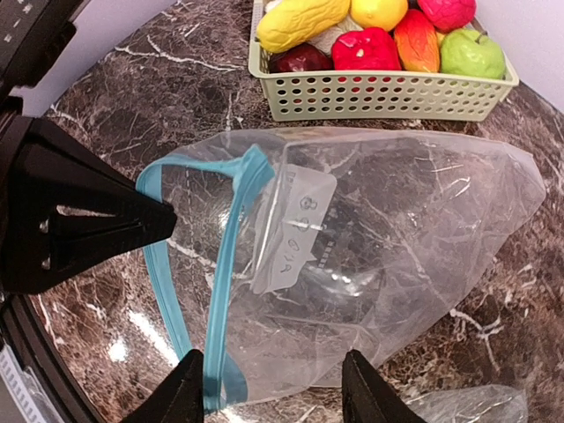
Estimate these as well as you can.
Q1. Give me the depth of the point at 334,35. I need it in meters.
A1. 0.30 meters

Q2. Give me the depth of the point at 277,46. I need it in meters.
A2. 0.27 meters

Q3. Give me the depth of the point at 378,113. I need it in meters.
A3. 0.31 meters

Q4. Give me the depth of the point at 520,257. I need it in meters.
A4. 0.25 meters

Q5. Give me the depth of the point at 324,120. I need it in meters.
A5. 0.33 meters

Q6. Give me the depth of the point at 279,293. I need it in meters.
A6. 0.25 meters

